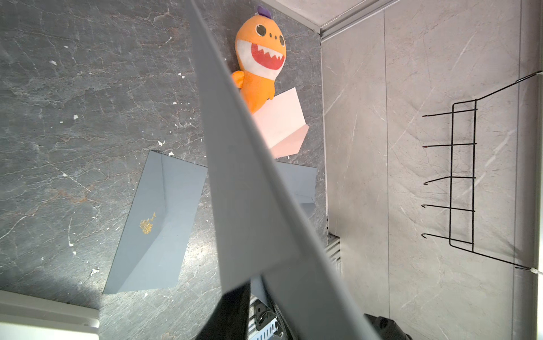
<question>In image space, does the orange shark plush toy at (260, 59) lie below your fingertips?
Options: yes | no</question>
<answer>no</answer>
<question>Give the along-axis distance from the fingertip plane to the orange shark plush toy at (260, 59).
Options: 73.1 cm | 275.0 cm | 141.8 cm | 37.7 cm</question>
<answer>37.7 cm</answer>
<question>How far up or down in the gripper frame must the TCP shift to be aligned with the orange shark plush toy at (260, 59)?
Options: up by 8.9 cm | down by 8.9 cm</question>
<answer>up by 8.9 cm</answer>
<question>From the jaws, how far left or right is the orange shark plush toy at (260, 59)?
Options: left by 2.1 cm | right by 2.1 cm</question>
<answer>left by 2.1 cm</answer>
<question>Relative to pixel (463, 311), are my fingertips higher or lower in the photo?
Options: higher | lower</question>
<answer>higher</answer>
